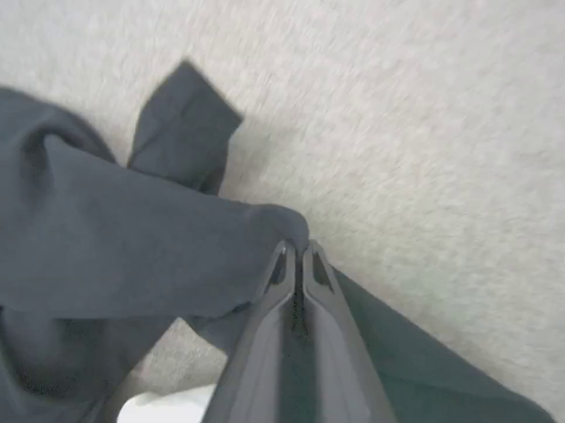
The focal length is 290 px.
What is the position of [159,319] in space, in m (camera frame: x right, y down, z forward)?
(-0.057, 0.051, 0.139)

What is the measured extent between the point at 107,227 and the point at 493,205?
0.606 feet

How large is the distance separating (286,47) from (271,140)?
54mm

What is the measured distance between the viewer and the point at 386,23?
0.157 metres

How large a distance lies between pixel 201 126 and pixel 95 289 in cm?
8.8

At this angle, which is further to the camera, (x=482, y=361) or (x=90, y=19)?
(x=90, y=19)

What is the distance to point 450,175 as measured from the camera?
14.2cm

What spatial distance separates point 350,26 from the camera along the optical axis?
0.157 metres

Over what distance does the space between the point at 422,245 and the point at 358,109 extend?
76 millimetres

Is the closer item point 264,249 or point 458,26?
point 264,249

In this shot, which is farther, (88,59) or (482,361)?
(88,59)

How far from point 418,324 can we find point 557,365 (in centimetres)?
7.1

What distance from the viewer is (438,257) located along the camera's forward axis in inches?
5.38

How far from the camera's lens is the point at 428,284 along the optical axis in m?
0.135

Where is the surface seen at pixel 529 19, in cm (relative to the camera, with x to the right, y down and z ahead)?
(14.5, -11.4, 15.6)

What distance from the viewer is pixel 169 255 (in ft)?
0.432

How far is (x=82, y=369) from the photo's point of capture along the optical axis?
13.6 centimetres

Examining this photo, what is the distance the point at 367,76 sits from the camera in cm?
15.1

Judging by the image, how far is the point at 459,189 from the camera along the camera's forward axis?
140mm

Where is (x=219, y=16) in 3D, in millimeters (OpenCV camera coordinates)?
(-35, -108, 160)

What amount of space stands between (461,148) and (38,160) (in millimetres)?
210
